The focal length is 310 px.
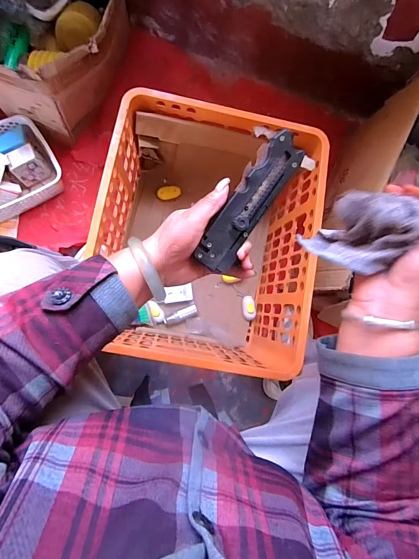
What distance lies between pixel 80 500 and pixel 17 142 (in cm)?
79.0

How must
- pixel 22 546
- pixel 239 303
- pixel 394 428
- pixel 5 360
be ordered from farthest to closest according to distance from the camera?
pixel 239 303
pixel 394 428
pixel 5 360
pixel 22 546

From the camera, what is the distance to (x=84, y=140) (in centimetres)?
80.9

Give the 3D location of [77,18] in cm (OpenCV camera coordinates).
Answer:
(-26.6, -52.7, 59.2)

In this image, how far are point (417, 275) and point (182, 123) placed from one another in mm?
508

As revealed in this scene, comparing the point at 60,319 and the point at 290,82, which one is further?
the point at 290,82

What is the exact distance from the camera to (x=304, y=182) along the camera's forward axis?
25.89 inches

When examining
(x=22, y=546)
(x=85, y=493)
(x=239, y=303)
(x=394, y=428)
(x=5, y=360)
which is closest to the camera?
(x=22, y=546)

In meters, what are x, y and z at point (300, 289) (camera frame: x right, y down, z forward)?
(0.166, 0.016, 0.584)

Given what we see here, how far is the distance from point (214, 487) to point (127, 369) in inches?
22.92

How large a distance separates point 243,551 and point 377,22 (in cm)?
92.0

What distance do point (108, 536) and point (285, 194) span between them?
0.704 m

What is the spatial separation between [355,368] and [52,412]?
0.334 meters

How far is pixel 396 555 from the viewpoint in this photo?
260 millimetres

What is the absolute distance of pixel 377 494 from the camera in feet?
0.983

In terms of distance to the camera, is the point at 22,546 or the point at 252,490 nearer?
the point at 22,546

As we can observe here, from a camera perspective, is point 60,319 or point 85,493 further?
point 60,319

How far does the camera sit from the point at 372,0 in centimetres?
61.9

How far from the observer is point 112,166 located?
21.31 inches

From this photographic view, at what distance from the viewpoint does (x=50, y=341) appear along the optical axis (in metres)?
0.280

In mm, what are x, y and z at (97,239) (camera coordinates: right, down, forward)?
(-192, -70, 528)

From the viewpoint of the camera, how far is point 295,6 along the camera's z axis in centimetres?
66.2

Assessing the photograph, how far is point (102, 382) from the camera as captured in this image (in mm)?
436
